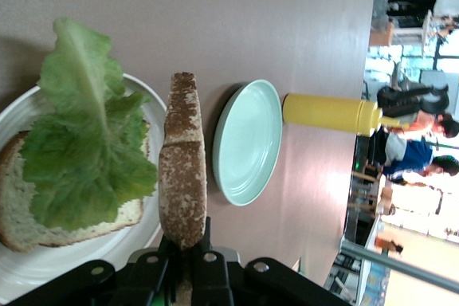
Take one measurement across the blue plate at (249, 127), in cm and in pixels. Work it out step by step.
Real size ≈ 19.9 cm
Opposite edges: (232, 202), (262, 80)
Size in pixels = √((262 − 232)² + (202 − 80)²) = 126 px
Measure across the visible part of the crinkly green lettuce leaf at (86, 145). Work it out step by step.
Real size ≈ 12.7 cm
Opposite edges: (75, 22), (94, 224)
Size in pixels = √((94 − 75)² + (224 − 22)²) = 203 px
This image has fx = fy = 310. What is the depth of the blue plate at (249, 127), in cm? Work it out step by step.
Depth = focal length × real size / size in pixels = 310 × 19.9 / 126 = 49.0 cm
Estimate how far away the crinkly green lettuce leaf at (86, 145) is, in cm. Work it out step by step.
Depth = focal length × real size / size in pixels = 310 × 12.7 / 203 = 19.4 cm
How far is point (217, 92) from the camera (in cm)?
43.9
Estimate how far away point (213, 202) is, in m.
0.467
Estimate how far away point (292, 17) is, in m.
0.620
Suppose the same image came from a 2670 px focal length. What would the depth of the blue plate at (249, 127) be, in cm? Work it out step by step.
Depth = focal length × real size / size in pixels = 2670 × 19.9 / 126 = 421.7 cm
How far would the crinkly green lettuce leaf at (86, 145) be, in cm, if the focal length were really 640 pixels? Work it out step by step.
Depth = focal length × real size / size in pixels = 640 × 12.7 / 203 = 40.0 cm
